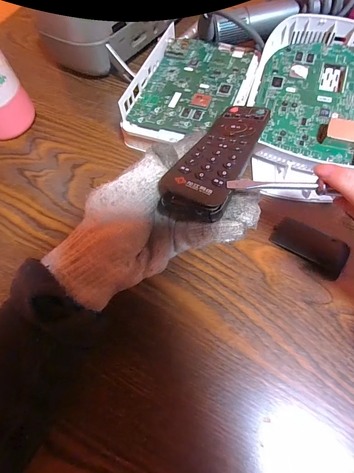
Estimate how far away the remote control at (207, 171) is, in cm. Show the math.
Opposite edges: (236, 106), (180, 219)
True span across the view ≈ 10.4 cm
Span in pixels = √((236 - 180)² + (219 - 106)²) = 126 px
Focal length ≈ 270 px
Depth = focal length · true span / span in pixels = 270 · 10.4 / 126 = 22.3 cm
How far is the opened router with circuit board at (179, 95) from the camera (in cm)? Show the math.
Opposite edges: (172, 24), (134, 149)
True span across the view ≈ 15.5 cm
Span in pixels = √((172 - 134)² + (149 - 24)²) = 131 px
Depth = focal length · true span / span in pixels = 270 · 15.5 / 131 = 31.9 cm
